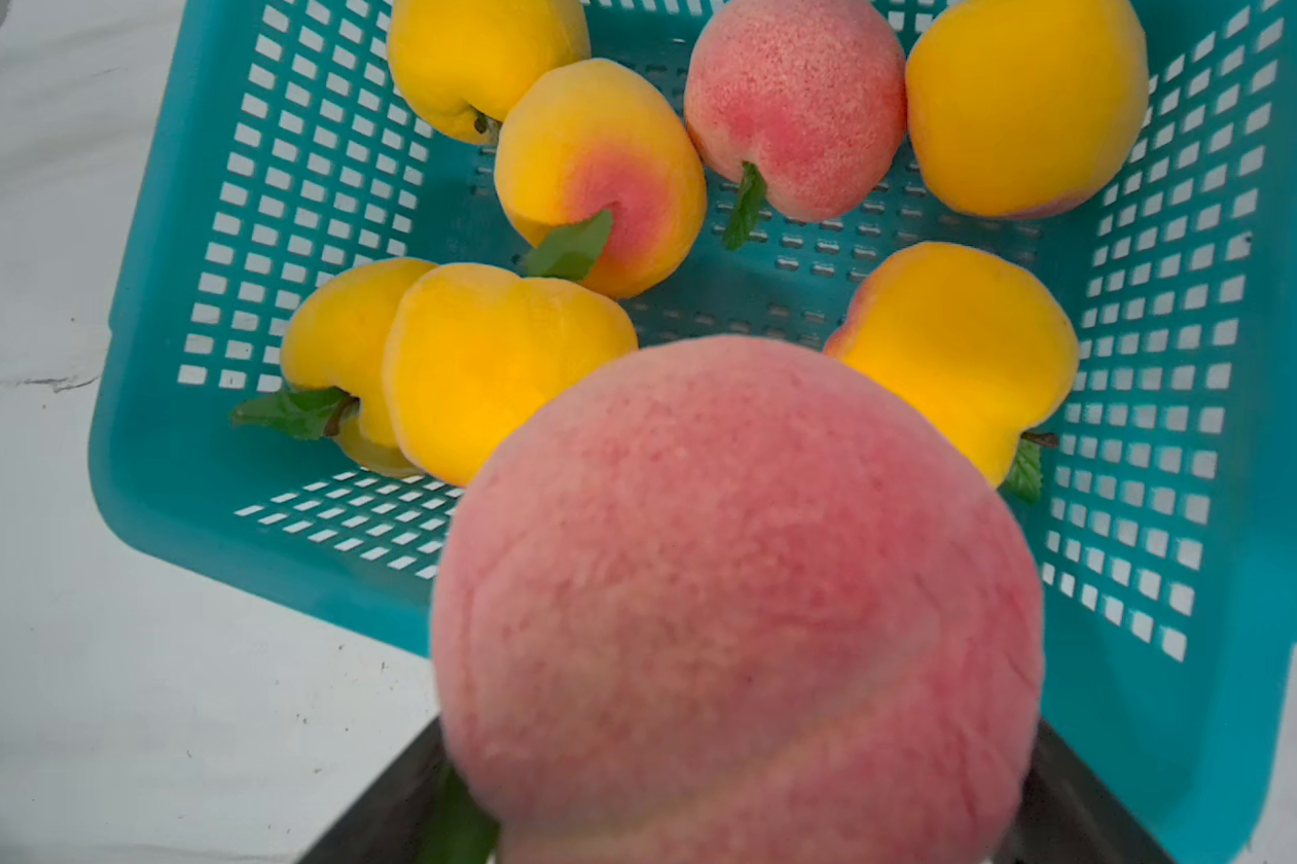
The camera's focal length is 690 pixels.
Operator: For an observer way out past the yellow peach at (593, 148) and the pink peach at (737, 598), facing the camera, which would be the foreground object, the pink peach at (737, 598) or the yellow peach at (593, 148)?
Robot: the yellow peach
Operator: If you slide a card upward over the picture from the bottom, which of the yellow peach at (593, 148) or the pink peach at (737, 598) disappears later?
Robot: the yellow peach
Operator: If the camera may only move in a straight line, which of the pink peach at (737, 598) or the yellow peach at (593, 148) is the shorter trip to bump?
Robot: the pink peach
